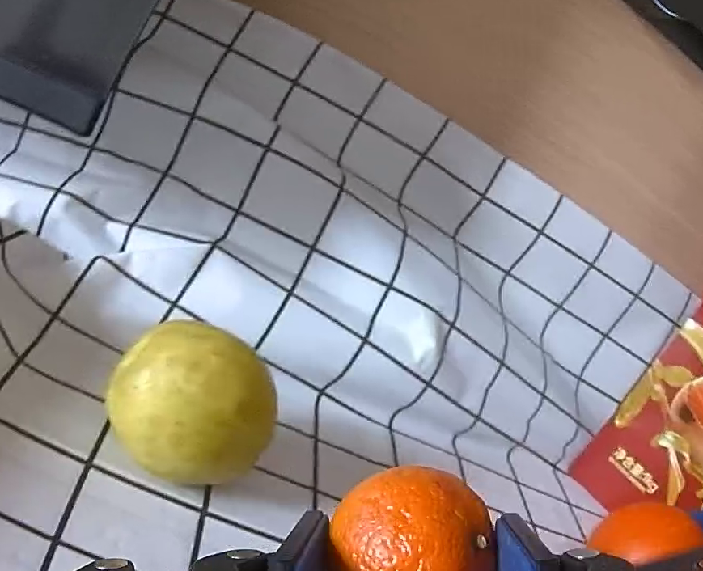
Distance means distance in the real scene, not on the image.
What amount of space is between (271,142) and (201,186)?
4.5cm

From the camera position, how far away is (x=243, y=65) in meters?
0.35

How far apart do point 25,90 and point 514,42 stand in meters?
0.28

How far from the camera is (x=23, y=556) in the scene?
0.15 metres

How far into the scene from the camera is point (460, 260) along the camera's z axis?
39.0 centimetres

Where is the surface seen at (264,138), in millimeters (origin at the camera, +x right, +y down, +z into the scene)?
(-48, -82, 327)

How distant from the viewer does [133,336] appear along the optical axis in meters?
0.28

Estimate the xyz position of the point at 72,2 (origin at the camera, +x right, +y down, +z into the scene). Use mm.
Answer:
(-117, -121, 212)

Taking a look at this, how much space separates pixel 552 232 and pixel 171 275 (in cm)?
25.0

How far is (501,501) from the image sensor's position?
330mm

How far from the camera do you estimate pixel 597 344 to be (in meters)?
0.43

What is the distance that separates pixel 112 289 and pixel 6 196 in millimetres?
83

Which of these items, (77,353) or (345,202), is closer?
(77,353)

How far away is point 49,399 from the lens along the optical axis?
21.9 centimetres

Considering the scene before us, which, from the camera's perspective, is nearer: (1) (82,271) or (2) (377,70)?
(1) (82,271)

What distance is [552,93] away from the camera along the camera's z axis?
0.37 metres

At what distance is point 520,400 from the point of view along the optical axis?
0.38m

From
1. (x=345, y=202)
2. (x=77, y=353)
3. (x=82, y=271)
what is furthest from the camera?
(x=345, y=202)

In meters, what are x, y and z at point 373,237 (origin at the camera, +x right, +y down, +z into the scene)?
(0.012, -0.027, 0.339)

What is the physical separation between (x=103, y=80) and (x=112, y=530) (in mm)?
171

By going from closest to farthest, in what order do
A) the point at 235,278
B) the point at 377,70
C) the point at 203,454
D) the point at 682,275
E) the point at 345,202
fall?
the point at 203,454
the point at 235,278
the point at 345,202
the point at 377,70
the point at 682,275

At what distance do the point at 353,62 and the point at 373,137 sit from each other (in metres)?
0.05
